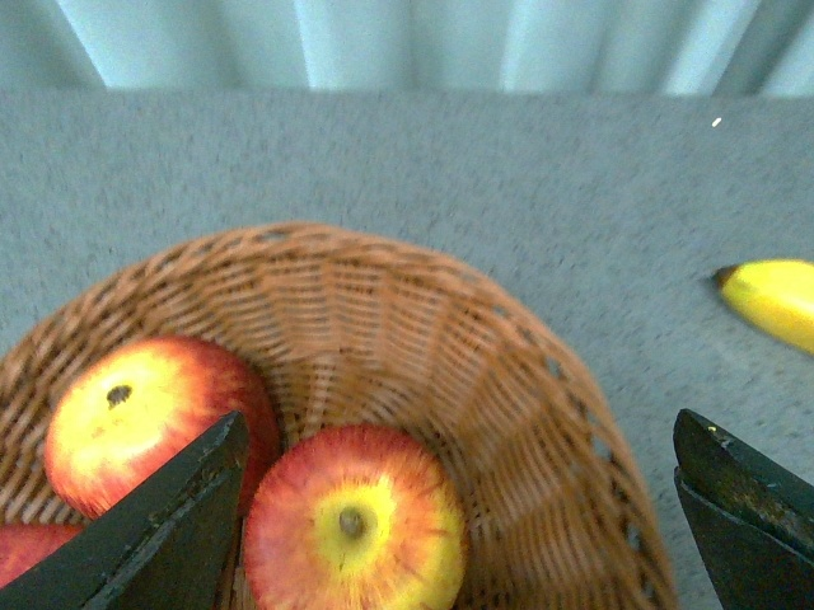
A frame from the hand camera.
If a background remover erased everything farther away than the nearer of the red apple @ <27, 545> and the long curved yellow banana @ <770, 291>, would the red apple @ <27, 545> survive?
yes
To correct an aim that landed on the long curved yellow banana @ <770, 291> when the red apple @ <27, 545> was the target, which way in the image should it move, left or right?
left
If a push sent the long curved yellow banana @ <770, 291> sliding away from the red apple @ <27, 545>, which direction would it head from the camera's viewpoint, left or right?
right
Towing the long curved yellow banana @ <770, 291> and the red apple @ <27, 545> away from the lens together, is the long curved yellow banana @ <770, 291> the trailing one?
no
Treating the picture as a map oriented with north at the top, which is further south: the red apple @ <27, 545> or the long curved yellow banana @ <770, 291>?
the red apple
